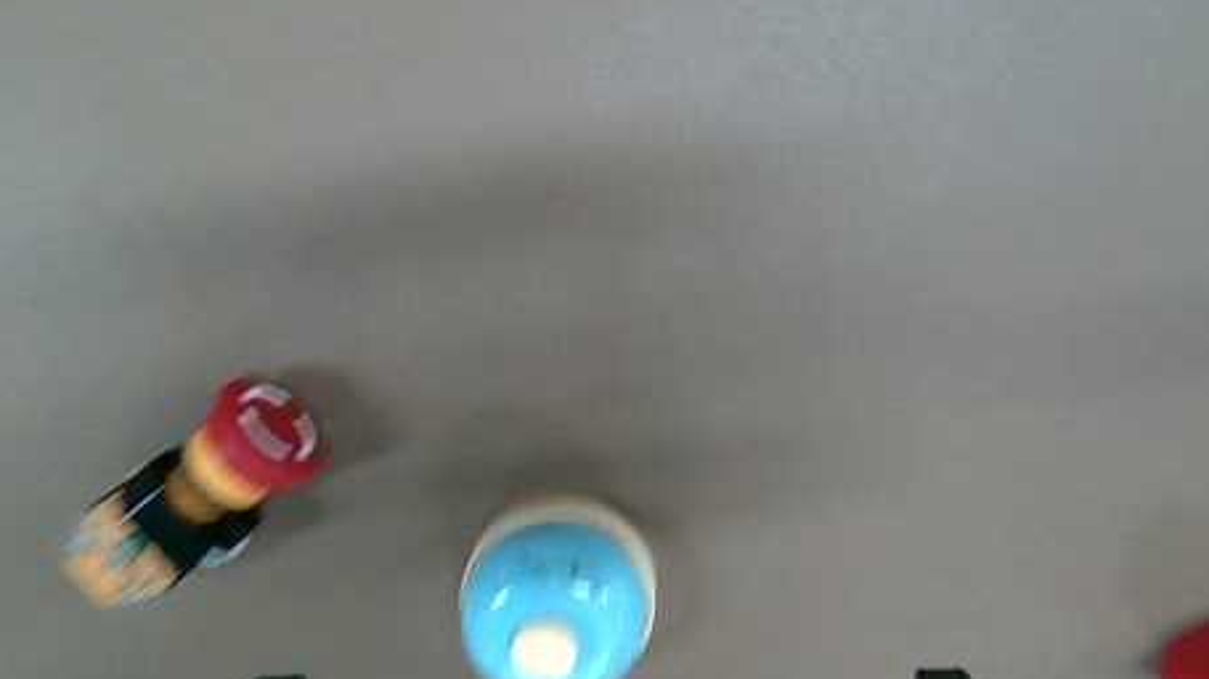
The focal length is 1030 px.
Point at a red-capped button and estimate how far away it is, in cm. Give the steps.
Pixel: (263, 431)
Edges: (221, 391), (309, 479)
Size in the image = sqrt((309 - 221)**2 + (479 - 391)**2) = 124 px
Actual size ~ 3.8 cm
Depth = focal length * actual size / size in the image = 1030 * 3.8 / 124 = 31.6 cm
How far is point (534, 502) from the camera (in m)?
0.342
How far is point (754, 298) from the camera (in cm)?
32.8
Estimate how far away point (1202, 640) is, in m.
0.339
